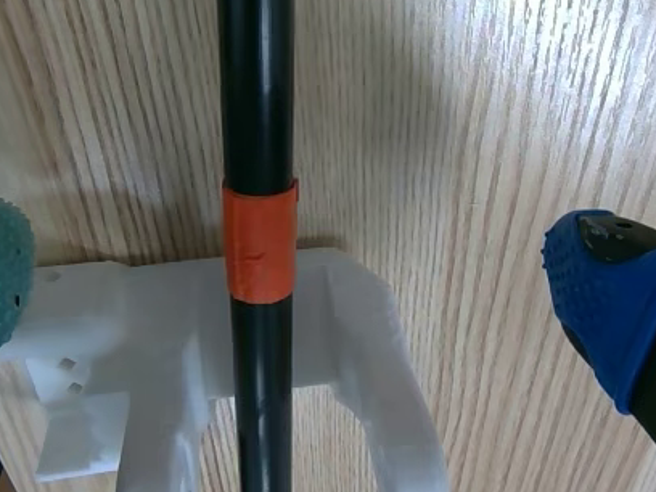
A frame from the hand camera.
Tell me how far into the scene point (639, 446) sits, measured from the camera. Use cm. Digits only. Answer: 22.0
Find the distance between point (479, 405) and point (121, 147). Use cm. Digits only. Answer: 13.0
So is point (502, 357) further from the camera than 32 centimeters, would you say? True or false? Answer: false
